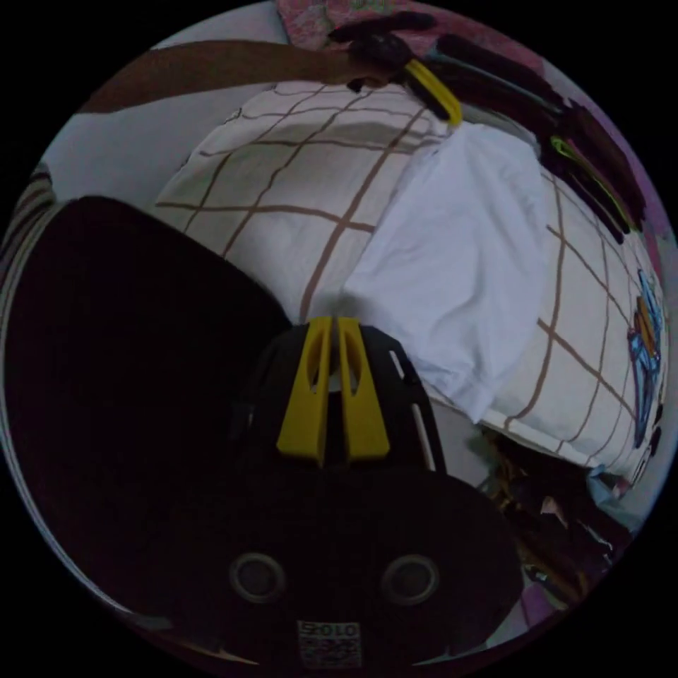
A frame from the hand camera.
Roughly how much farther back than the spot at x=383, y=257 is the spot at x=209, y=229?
13.1 cm.
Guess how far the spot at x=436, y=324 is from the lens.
28.2 cm.
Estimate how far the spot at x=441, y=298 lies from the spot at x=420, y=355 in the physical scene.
9.6 cm.
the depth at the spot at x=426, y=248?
28.3 cm.
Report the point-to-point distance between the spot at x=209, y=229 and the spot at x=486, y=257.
66.4 cm.
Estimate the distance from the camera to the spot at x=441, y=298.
28.0 cm.
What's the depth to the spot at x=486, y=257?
26.8 cm.
